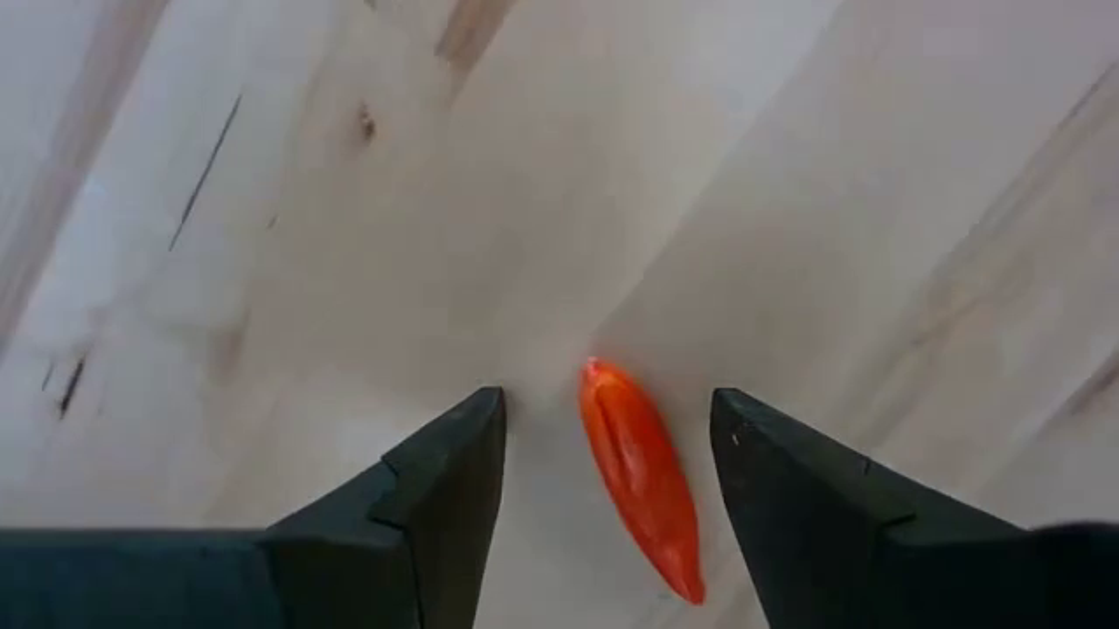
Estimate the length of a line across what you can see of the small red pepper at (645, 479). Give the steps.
Actual size ≈ 1.5 cm
Endpoints: (611, 493), (681, 465)
Size in the image = sqrt((681 - 611)^2 + (493 - 465)^2) = 75 px
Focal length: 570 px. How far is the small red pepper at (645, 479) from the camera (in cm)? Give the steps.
Depth = focal length * actual size / size in the image = 570 * 1.5 / 75 = 11.4 cm
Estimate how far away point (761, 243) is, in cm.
10.1
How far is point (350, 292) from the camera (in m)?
0.100
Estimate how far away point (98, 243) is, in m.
0.095
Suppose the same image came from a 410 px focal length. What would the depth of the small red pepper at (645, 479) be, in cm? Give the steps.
Depth = focal length * actual size / size in the image = 410 * 1.5 / 75 = 8.2 cm
